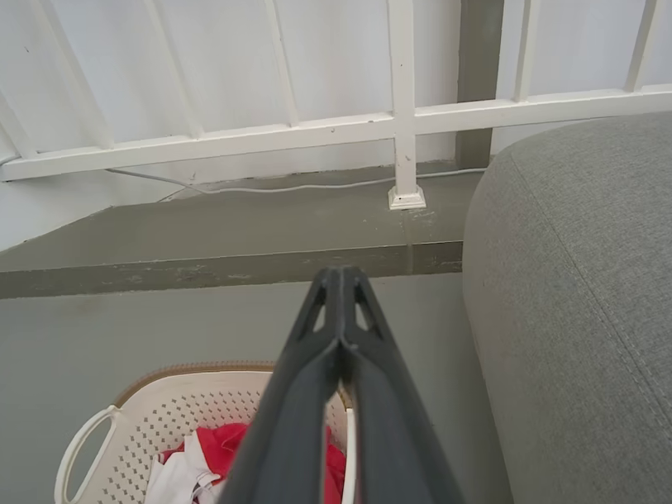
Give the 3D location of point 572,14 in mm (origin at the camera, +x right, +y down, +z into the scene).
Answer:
(487, -489, 815)

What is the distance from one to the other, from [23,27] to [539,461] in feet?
3.573

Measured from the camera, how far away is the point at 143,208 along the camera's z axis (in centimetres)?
99.6

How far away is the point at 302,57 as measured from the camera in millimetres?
919

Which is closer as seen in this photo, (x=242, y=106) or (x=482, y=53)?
(x=482, y=53)

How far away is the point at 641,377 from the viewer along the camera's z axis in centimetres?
22.8

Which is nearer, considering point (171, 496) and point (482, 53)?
point (171, 496)

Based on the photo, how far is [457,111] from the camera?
28.60 inches

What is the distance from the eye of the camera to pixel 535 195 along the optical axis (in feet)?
1.236

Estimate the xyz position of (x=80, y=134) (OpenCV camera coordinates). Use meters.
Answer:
(-0.598, -0.276, 0.915)

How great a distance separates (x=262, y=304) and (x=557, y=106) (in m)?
0.639

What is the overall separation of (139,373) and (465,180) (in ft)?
2.462

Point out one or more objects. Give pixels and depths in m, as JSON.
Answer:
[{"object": "basket", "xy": [169, 423], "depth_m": 0.516}]

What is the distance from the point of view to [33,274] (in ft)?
2.755

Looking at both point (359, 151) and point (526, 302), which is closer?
point (526, 302)

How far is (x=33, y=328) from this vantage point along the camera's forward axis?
79.2 centimetres

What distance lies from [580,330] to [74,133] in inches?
41.28

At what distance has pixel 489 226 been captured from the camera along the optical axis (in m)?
0.439
